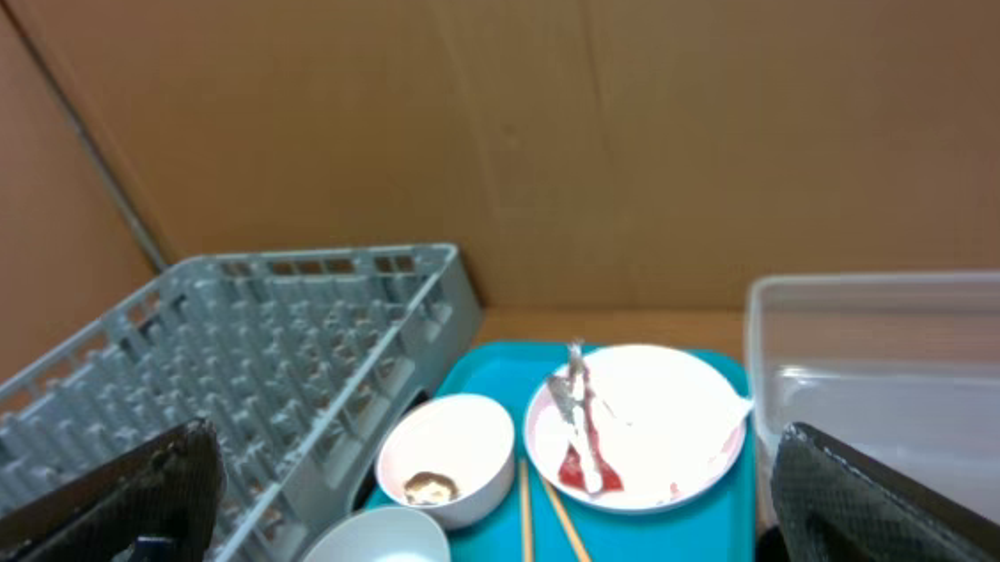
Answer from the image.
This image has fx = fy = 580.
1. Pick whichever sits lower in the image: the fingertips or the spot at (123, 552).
the spot at (123, 552)
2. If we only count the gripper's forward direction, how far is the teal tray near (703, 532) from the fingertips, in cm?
21.6 centimeters
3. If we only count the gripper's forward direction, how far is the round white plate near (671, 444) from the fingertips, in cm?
29.8 centimeters
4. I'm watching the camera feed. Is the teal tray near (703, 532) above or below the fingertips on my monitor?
below
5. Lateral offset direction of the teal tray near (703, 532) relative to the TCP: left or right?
right
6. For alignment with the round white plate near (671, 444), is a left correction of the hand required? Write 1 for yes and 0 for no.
0
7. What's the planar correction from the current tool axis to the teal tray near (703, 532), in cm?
14.8 centimeters right, then 29.1 centimeters down
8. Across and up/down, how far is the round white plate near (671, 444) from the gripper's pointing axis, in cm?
14.6 centimeters right, then 28.5 centimeters down
